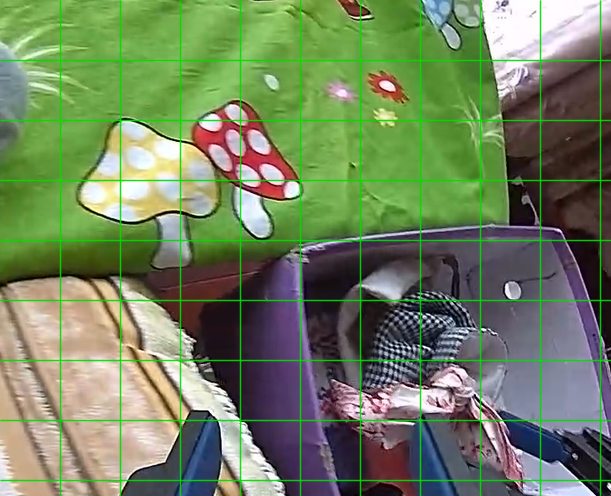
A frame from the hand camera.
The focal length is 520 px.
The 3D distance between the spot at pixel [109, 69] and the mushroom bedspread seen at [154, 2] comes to 6.1 centimeters.
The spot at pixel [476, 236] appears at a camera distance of 35.0 centimeters.
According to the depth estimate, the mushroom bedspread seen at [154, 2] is 25.7 centimeters from the camera.
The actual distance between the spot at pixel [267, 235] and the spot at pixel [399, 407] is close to 10.9 centimeters.
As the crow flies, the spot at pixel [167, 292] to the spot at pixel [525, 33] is 113.7 centimeters.
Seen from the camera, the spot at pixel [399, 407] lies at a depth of 25.1 centimeters.
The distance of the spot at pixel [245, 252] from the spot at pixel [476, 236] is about 18.7 centimeters.
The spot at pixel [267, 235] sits 24.1 centimeters from the camera.
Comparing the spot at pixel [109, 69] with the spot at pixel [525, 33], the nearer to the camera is the spot at pixel [109, 69].
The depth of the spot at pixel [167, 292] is 25.0 centimeters.
